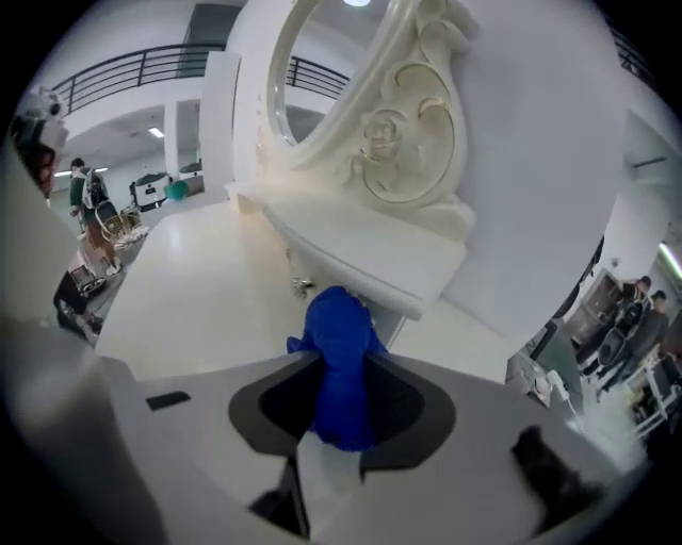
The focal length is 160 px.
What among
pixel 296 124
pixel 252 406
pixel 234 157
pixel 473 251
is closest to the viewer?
pixel 252 406

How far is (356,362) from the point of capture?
0.091 metres

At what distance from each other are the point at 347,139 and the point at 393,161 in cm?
9.6

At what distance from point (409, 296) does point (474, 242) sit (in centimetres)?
14.0

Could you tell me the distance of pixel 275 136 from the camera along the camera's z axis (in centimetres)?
35.9

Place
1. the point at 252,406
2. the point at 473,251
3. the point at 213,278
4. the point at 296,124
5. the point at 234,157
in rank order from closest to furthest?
the point at 252,406 < the point at 473,251 < the point at 213,278 < the point at 296,124 < the point at 234,157

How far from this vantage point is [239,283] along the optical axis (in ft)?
0.685

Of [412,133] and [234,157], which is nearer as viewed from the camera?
[412,133]

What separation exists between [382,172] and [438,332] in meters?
0.218

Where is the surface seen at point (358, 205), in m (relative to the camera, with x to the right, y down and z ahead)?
(0.024, -0.104, 0.244)

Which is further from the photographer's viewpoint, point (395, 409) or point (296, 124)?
point (296, 124)

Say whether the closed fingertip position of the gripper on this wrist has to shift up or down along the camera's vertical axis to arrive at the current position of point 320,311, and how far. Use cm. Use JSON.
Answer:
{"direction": "up", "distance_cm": 2.6}

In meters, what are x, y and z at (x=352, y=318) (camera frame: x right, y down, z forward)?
(0.006, 0.032, 0.104)

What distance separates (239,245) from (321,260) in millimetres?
273

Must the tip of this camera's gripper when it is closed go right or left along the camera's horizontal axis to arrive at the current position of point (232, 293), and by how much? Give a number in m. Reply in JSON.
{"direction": "left", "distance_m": 0.143}

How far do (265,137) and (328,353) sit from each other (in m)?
0.622

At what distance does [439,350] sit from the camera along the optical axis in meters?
0.155

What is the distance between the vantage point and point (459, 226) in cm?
15.0

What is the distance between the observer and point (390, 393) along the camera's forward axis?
69 millimetres

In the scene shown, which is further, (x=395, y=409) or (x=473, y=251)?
(x=473, y=251)

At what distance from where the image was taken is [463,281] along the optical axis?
0.188m

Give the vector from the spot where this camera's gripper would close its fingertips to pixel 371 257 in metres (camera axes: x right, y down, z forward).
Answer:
(0.028, -0.064, 0.014)

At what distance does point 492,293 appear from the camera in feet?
0.533

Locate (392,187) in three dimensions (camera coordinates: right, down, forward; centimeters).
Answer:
(6.4, -10.8, 18.9)

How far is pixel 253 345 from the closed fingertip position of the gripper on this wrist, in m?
0.089

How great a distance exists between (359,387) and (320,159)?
1.135 ft

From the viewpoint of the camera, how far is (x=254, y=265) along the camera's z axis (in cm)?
24.7
